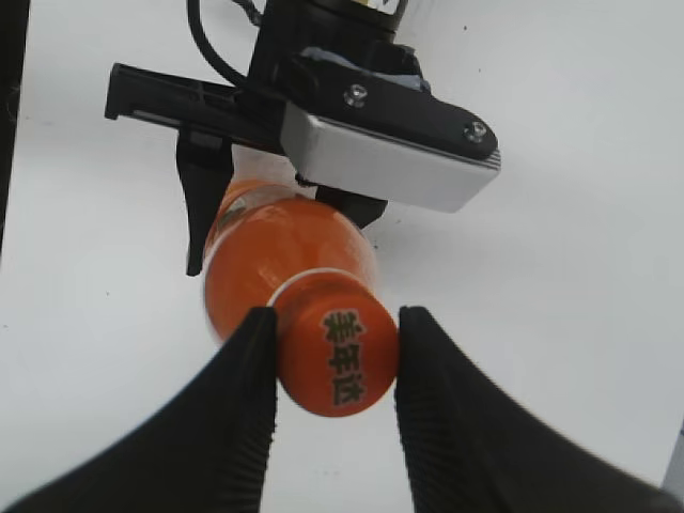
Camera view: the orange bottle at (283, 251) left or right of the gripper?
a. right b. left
b. left

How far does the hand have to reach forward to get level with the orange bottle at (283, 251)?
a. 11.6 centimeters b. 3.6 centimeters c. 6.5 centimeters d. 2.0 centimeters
c. 6.5 centimeters

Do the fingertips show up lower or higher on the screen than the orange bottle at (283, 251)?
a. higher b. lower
b. lower

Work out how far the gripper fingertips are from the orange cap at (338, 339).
0.3 centimeters

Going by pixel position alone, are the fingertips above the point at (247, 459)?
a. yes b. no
a. yes

